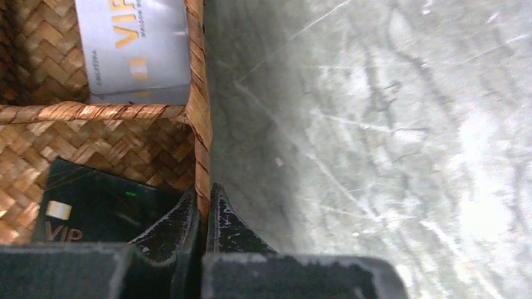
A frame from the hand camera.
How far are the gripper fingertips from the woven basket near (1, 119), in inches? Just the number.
3.4

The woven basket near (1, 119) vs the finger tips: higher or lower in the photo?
higher

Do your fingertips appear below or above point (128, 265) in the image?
above

